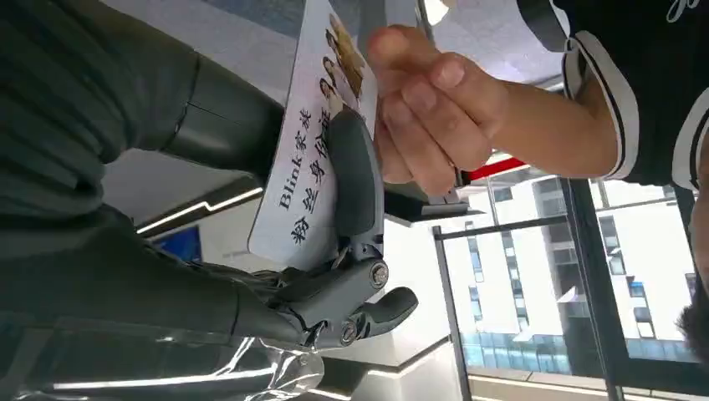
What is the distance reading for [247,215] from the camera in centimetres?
436.7

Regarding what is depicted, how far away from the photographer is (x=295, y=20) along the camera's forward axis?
169.0 cm

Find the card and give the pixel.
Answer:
(323, 125)
